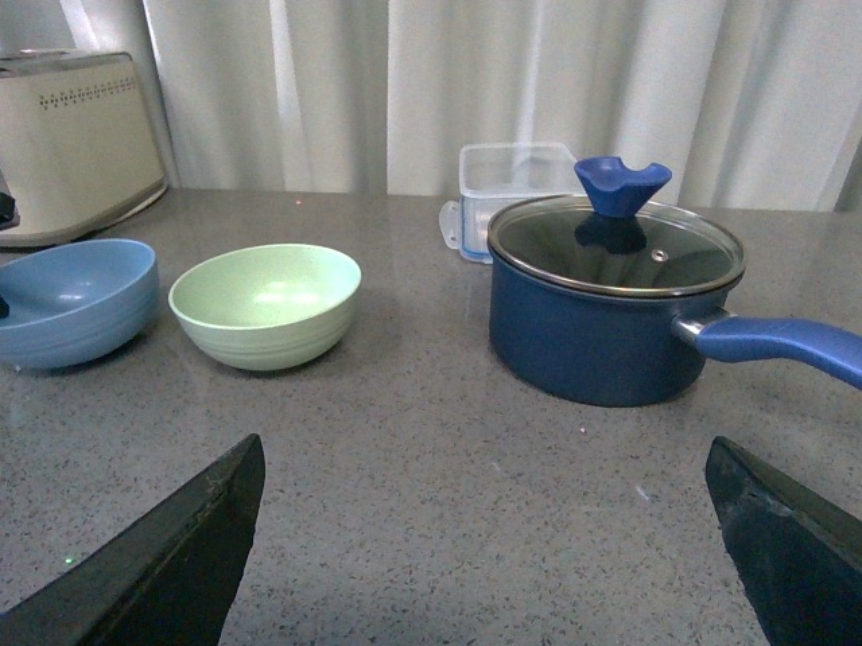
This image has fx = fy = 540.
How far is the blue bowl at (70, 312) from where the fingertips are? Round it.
~34 centimetres
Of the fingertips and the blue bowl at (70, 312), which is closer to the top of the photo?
The blue bowl at (70, 312)
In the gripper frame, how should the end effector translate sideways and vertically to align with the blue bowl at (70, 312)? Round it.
24 centimetres to the left, 9 centimetres down
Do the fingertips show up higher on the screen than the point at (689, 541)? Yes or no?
Yes
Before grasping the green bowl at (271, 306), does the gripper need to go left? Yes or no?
Yes
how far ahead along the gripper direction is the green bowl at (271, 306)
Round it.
~32 centimetres
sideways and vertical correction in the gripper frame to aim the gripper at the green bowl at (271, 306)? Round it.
14 centimetres to the left, 13 centimetres down
